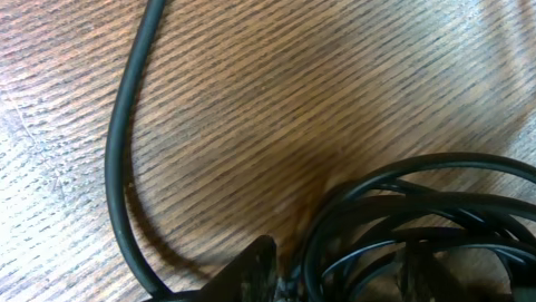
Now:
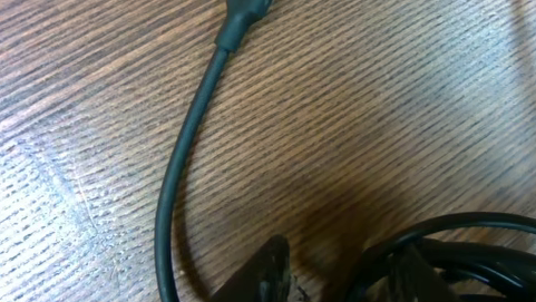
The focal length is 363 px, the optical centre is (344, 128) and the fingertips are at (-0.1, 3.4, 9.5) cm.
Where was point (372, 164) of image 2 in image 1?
[335, 113]
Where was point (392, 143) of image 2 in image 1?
[356, 92]
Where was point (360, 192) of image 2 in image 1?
[322, 143]
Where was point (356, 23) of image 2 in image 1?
out of view
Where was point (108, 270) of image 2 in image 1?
[50, 181]
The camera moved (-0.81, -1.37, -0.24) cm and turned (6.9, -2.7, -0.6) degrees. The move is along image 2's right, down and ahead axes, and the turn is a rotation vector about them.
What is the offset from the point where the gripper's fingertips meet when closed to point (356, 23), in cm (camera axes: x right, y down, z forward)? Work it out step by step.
Same point in image 1: out of view, so can't triangulate
Estimated depth ≈ 11.6 cm
Right of the camera = (x − centre x) × depth ÷ focal length = (356 − 344) × 11.6 ÷ 363 = 0.4 cm
Down from the camera = (y − centre y) × depth ÷ focal length = (23 − 128) × 11.6 ÷ 363 = -3.4 cm
Offset = (right, down, depth) − fingertips = (0.4, -3.4, 11.6) − (-0.1, 3.4, 9.5) = (0.5, -6.8, 2.1) cm
Between the fingers? no
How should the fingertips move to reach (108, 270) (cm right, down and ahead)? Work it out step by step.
Same point in image 1: (50, 181)
Lens distortion: small
With the camera's turn undone = (50, 181) rotated by (-6.9, 2.7, 0.6) degrees = (70, 221)
Shift in y = 221 − 270 = -49 px
Pixels from centre = 221 − 128 = 93 px
Depth = (focal length × move down − pixels from centre × move ahead) ÷ shift = (363 × (-1.37) − 93 × (-0.24)) ÷ (-49) = (-497.31 − (-22.32)) ÷ (-49) = -474.99 ÷ (-49) = 9.7 cm
Right of the camera = (x − centre x) × depth ÷ focal length = (108 − 344) × 9.7 ÷ 363 = -6.3 cm
Down from the camera = (y − centre y) × depth ÷ focal length = (270 − 128) × 9.7 ÷ 363 = 3.8 cm
Offset = (right, down, depth) − fingertips = (-6.3, 3.8, 9.7) − (-0.1, 3.4, 9.5) = (-6.2, 0.4, 0.2) cm
Between the fingers? no
